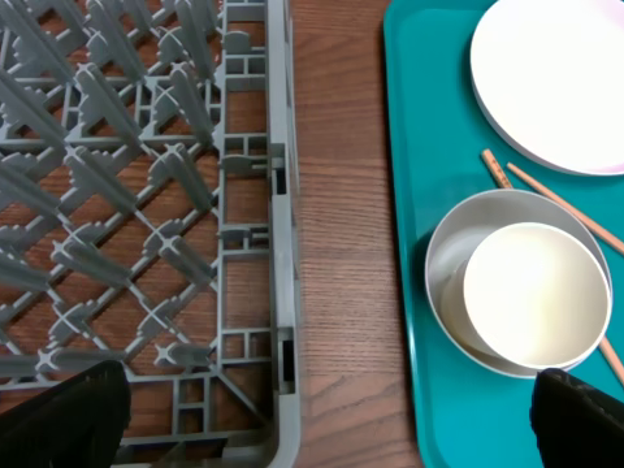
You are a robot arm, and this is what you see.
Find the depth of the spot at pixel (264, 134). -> Approx. 31.3 centimetres
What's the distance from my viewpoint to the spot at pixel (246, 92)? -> Approx. 34.0 centimetres
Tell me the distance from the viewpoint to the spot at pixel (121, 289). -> Approx. 29.2 centimetres
